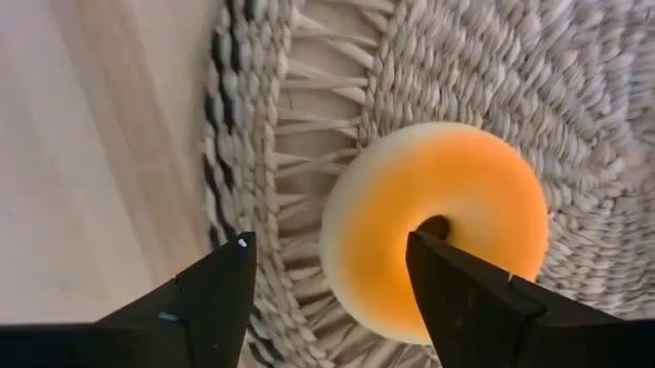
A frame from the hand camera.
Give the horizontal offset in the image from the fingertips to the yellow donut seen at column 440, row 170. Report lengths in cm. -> Right by 3.4 cm.
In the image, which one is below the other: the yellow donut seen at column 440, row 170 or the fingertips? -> The fingertips.
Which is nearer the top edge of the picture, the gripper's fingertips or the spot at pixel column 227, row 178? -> The spot at pixel column 227, row 178.
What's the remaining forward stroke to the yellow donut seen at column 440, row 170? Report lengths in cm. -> 1.6 cm.
